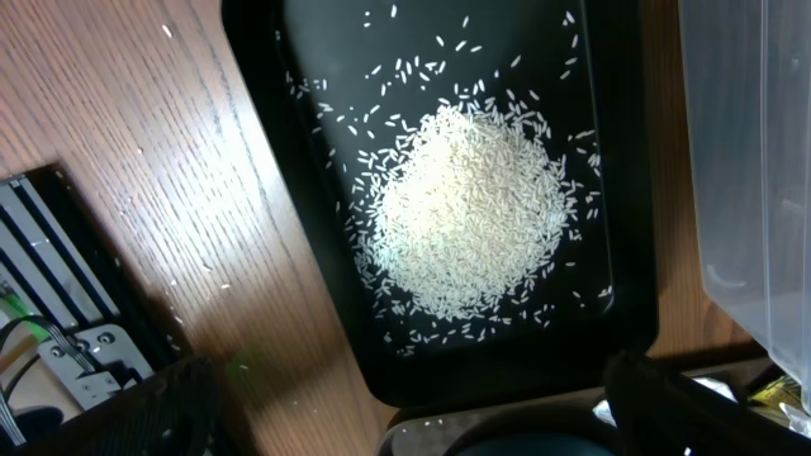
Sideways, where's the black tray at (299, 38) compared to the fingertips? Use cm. left 5.9
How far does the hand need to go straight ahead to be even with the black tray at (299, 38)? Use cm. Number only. 17.8
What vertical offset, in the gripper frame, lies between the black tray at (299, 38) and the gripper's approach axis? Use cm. up 6.7
